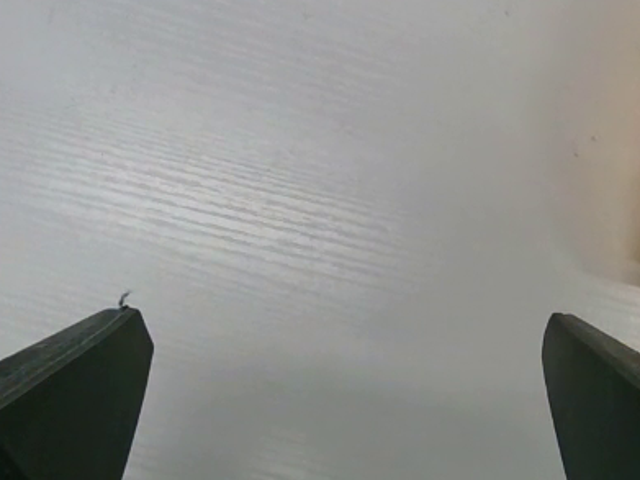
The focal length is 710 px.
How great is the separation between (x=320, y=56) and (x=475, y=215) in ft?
0.310

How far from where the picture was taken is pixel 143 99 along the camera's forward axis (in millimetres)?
290

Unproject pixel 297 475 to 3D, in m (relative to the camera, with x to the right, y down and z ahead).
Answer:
(-0.009, 0.094, 0.285)

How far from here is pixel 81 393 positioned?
0.119 metres

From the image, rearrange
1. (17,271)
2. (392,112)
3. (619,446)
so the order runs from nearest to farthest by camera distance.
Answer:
1. (619,446)
2. (17,271)
3. (392,112)

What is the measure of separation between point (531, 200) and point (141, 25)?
179mm

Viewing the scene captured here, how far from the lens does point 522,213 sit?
306 millimetres

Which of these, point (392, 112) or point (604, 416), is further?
point (392, 112)

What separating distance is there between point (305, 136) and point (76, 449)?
198mm

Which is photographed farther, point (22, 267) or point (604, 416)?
point (22, 267)

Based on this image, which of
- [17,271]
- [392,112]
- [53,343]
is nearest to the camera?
[53,343]

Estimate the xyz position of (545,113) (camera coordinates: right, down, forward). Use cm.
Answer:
(10.1, -5.6, 31.1)

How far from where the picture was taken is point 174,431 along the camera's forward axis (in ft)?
0.920

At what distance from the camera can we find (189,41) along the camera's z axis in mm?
294

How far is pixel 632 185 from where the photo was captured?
31.3cm

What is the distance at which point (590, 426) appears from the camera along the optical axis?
11.5cm

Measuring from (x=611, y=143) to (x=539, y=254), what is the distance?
0.063m

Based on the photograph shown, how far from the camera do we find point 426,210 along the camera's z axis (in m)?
0.300

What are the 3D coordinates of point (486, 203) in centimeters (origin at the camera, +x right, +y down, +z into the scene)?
(7.3, -1.6, 30.4)

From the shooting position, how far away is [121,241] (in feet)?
0.932

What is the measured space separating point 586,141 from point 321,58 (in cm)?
12.4

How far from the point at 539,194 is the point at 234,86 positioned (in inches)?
5.46

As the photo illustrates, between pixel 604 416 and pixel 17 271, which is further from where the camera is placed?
pixel 17 271
